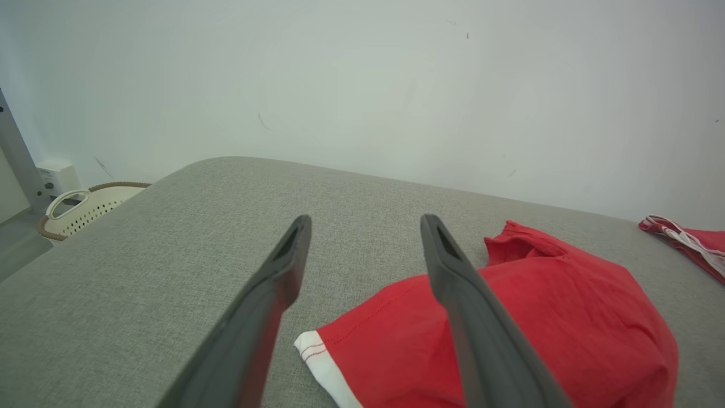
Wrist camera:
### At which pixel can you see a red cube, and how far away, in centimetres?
This photo doesn't show any red cube.

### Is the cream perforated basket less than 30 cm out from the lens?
No

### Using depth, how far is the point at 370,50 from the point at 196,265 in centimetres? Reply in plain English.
Going straight from the point at 370,50 to the point at 196,265 covers 45.8 cm.

